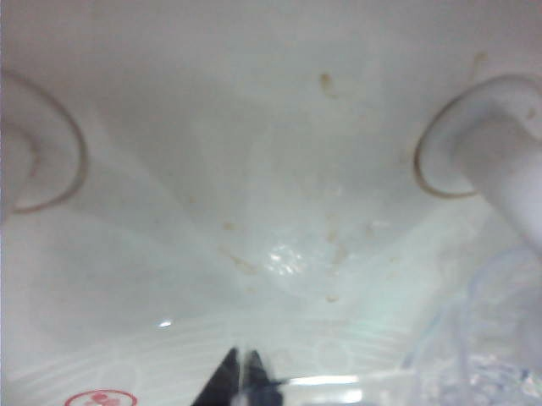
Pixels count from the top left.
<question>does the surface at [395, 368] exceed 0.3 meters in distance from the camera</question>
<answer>no</answer>
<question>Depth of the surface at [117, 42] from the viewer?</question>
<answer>0.062 meters</answer>
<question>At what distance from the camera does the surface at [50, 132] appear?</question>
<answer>0.067 meters</answer>
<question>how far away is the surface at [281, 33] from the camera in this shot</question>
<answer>0.065 meters</answer>
